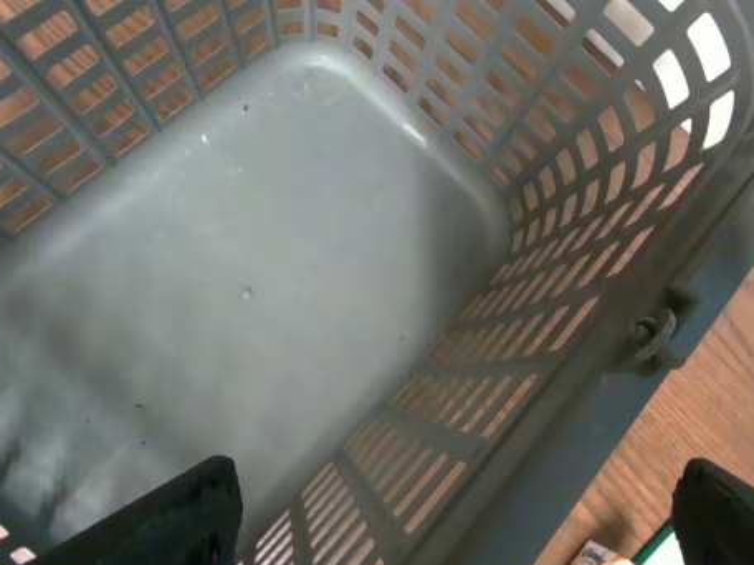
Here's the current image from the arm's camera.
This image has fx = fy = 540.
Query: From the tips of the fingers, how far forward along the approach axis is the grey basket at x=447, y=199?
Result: About 33.0 cm, forward only.
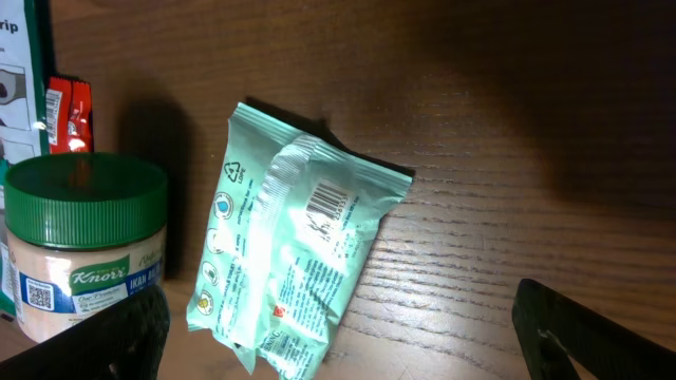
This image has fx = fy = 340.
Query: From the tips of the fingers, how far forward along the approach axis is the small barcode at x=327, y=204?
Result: About 5.3 cm, forward only.
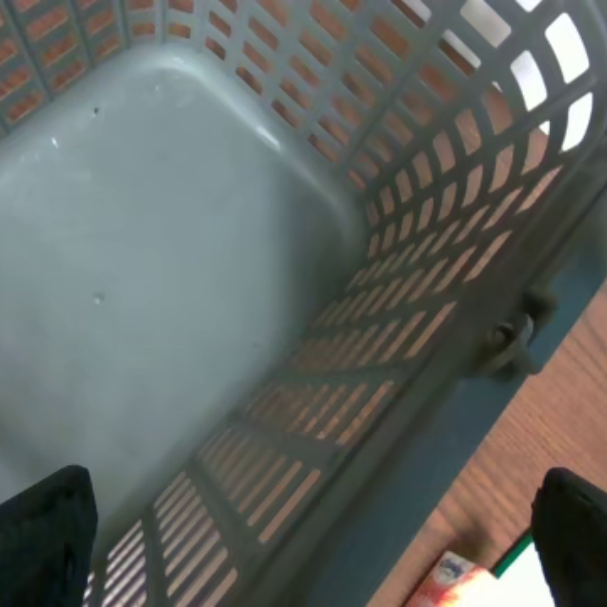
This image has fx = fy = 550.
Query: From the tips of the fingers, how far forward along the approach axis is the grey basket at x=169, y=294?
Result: About 26.6 cm, forward only.
